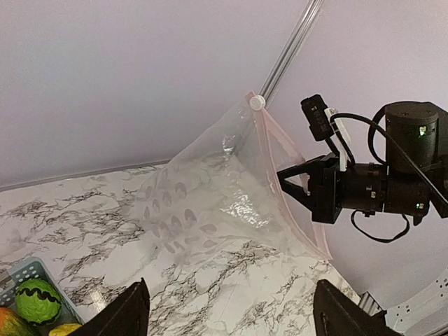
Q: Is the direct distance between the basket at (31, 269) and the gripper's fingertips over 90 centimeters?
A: no
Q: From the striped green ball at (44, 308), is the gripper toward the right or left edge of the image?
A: right
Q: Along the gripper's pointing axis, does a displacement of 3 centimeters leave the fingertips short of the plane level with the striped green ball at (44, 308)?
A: yes
